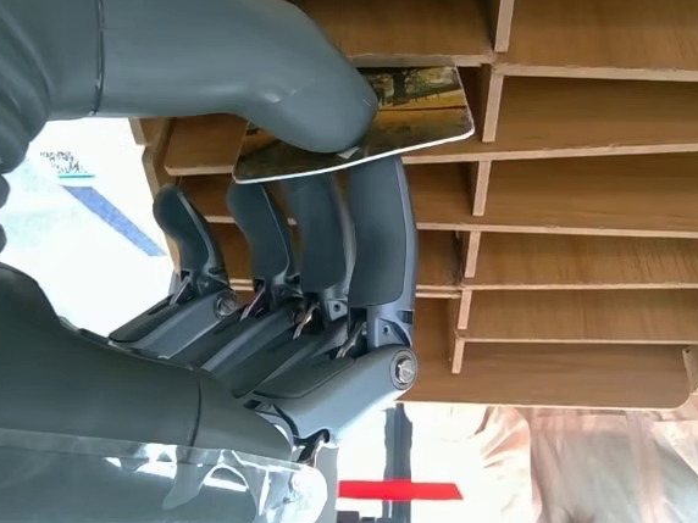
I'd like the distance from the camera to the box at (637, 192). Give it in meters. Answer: Looks like 0.167 m.
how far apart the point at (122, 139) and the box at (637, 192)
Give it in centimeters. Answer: Looks like 22.0 cm.
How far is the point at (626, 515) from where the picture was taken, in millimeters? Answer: 637 mm from the camera.
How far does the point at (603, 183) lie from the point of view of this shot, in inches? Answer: Approximately 6.6 in.
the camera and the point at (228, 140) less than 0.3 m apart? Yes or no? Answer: yes
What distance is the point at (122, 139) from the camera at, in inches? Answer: 9.9 in from the camera.
